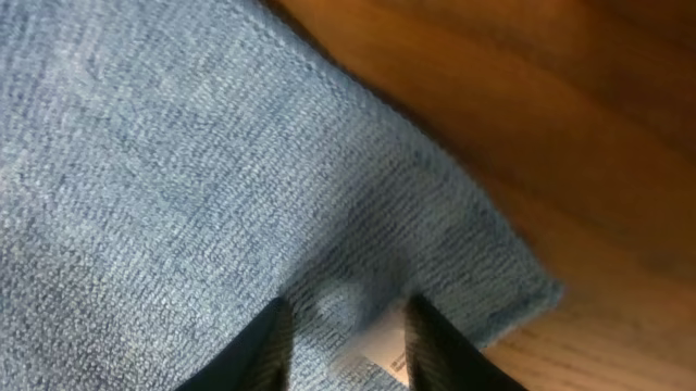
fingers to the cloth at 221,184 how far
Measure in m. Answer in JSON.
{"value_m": 0.049}

